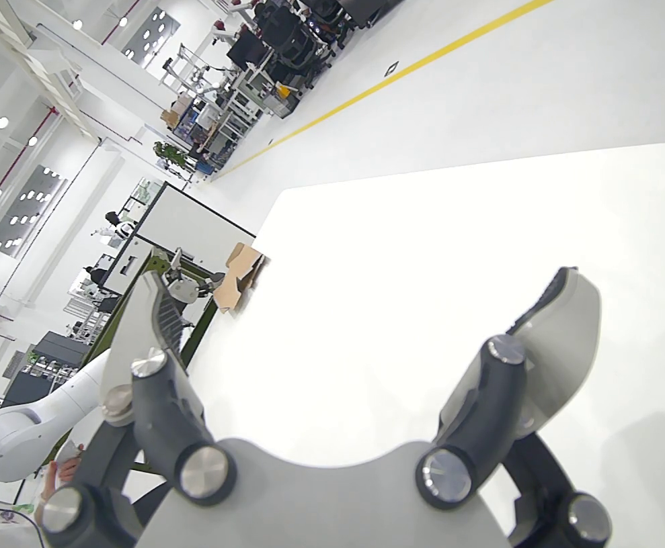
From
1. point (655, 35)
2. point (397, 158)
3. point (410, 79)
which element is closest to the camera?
point (655, 35)

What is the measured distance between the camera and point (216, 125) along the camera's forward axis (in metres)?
4.719

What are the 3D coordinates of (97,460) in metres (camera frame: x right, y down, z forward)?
(-0.054, 0.042, 0.072)

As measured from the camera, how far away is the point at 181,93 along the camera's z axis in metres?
4.795

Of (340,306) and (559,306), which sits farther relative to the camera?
(340,306)

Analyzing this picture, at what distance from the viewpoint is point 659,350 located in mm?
167

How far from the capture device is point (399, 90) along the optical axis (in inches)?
82.47

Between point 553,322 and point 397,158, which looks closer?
point 553,322

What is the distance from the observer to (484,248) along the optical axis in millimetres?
291

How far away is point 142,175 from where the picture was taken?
18.395 feet

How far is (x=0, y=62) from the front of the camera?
13.727 ft

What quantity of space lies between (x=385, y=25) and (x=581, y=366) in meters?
3.892

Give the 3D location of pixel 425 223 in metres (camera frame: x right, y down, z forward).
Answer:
(0.107, -0.059, 0.367)

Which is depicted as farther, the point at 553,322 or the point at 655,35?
the point at 655,35

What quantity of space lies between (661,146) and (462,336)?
206mm

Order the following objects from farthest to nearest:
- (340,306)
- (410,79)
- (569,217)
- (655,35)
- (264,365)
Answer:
(410,79)
(655,35)
(264,365)
(340,306)
(569,217)

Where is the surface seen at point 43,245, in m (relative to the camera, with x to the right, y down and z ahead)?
(-5.053, -0.486, 5.370)

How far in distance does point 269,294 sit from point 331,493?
1.899 ft

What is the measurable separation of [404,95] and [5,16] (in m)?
5.110

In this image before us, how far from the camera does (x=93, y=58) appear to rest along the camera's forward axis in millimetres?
4177

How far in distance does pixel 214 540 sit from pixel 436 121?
1.840 metres

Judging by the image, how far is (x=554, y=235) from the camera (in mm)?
243

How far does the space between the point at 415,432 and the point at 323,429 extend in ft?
0.412
